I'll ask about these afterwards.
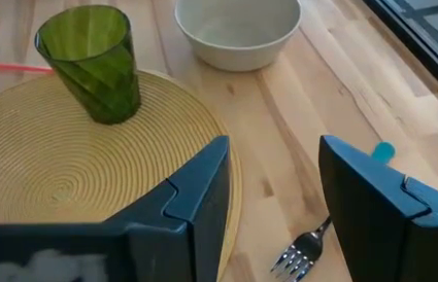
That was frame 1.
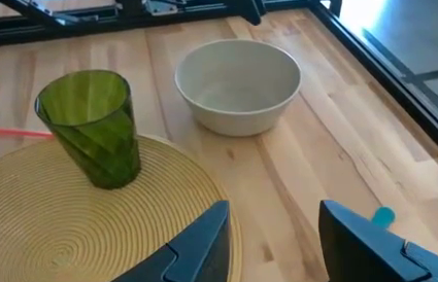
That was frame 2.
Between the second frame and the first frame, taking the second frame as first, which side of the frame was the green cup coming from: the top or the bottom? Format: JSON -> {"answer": "the bottom"}
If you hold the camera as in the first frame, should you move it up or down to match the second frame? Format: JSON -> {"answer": "up"}
